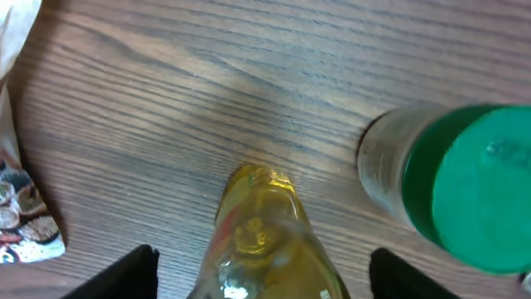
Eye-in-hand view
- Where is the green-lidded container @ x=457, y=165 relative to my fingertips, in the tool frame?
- Right by 6.8 cm; up by 2.5 cm; forward by 2.3 cm
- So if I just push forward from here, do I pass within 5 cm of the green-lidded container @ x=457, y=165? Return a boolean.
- False
